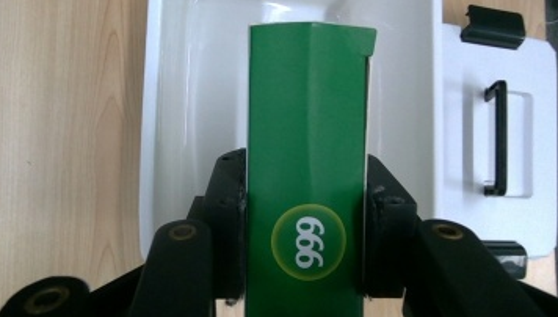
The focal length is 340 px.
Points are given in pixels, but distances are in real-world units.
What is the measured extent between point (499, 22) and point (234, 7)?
0.26 m

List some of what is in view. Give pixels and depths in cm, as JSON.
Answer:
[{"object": "box", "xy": [306, 168], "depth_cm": 8.1}, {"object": "bin", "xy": [195, 90], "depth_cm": 30.5}, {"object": "black handle", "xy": [500, 138], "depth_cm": 30.4}]

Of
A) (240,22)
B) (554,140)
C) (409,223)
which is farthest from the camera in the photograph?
(554,140)

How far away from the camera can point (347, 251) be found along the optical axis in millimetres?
81

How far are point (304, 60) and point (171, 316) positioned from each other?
60 millimetres

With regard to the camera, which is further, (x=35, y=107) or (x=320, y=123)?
(x=35, y=107)

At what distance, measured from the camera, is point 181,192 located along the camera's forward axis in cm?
29.4

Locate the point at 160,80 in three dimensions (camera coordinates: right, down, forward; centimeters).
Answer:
(-6.5, -4.3, 18.6)

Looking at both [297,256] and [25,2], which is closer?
[297,256]

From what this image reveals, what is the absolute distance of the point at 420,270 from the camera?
0.226 feet

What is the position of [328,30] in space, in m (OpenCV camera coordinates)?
(0.012, -0.030, 0.081)

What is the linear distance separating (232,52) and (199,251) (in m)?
0.28

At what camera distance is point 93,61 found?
0.947 feet

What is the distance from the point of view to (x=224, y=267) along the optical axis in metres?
0.08

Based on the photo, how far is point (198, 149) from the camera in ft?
0.99

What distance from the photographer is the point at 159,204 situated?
0.18m

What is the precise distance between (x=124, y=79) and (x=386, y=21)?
0.734ft

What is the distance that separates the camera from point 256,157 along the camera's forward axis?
82 mm
